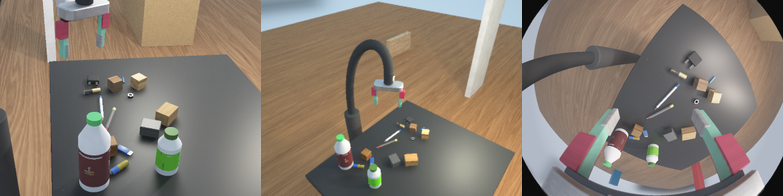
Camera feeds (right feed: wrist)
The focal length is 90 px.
[request] Which of the block located at (700, 84) and the pencil located at (667, 96) is at the greater distance from the camera?
[reply] the pencil
[request] Depth of the spot at pixel (675, 71) from the viewer? Round it.
[reply] 24 cm
[request] Along the viewing direction, how far away is the nut located at (697, 101)? Round it.
[reply] 28 cm
[request] How far into the scene is the plug located at (693, 59), counting from the camera? Round it.
[reply] 22 cm
[request] Depth order question: does the pen located at (661, 111) come after the battery located at (678, 73) going away from the camera? Answer yes or no.
[reply] yes
[request] How far into the scene is the cube located at (714, 96), counting from the camera? Round it.
[reply] 24 cm
[request] Which is nearest the camera out of the spot at pixel (633, 161) and the spot at pixel (700, 145)?
[reply] the spot at pixel (700, 145)
[request] Give me the range from the camera to the spot at pixel (566, 115). Round it.
[reply] 134 cm
